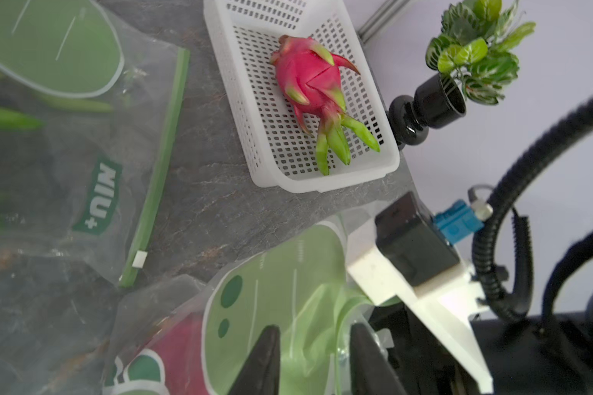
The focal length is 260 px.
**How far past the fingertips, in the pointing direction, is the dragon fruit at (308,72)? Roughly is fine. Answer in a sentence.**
Along where the gripper points, the separation between its tips and the dragon fruit at (308,72) is 14 inches.

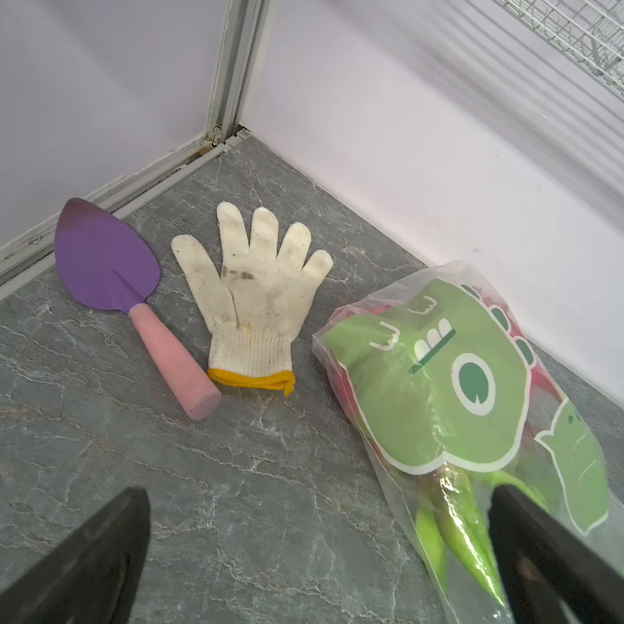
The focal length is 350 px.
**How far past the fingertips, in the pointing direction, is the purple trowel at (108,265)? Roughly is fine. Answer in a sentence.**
Along where the gripper points, the separation between its tips and the purple trowel at (108,265) is 9 inches.

